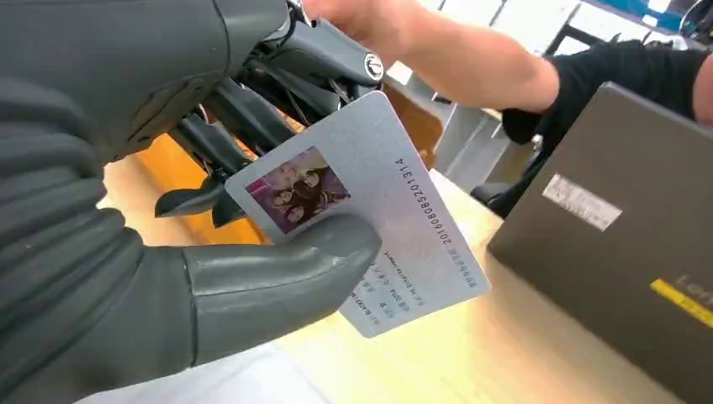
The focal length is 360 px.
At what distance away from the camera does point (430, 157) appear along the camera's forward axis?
31.6 cm

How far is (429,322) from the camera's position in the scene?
0.33 metres
